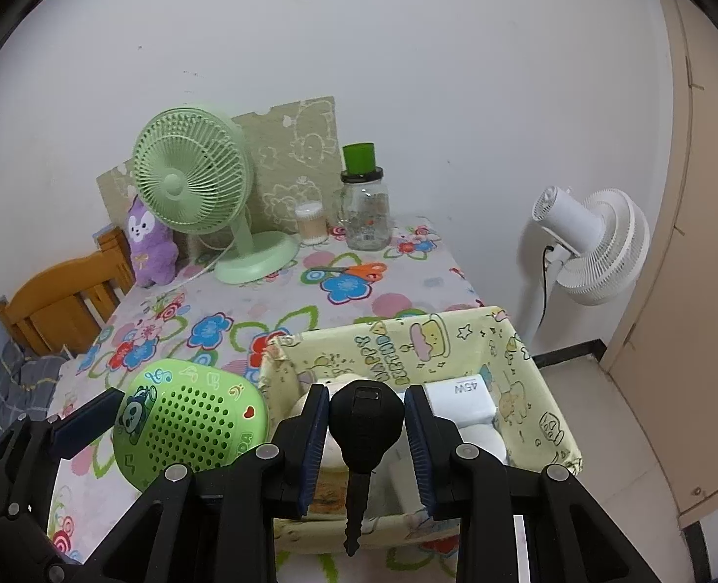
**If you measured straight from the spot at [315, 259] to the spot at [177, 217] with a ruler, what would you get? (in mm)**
In the real scene, the spot at [315, 259] and the spot at [177, 217] are separated by 252 mm, point to point.

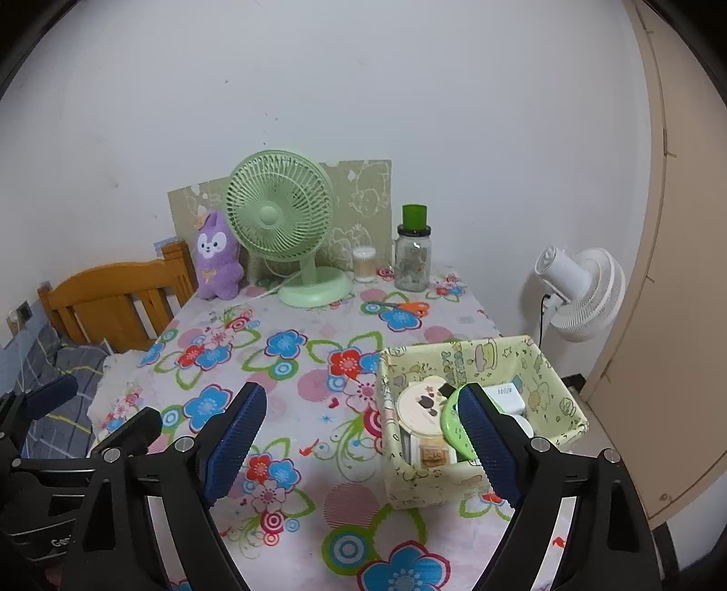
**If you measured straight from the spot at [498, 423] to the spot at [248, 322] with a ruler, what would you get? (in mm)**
In the real scene, the spot at [498, 423] and the spot at [248, 322] are separated by 534 mm, point to point.

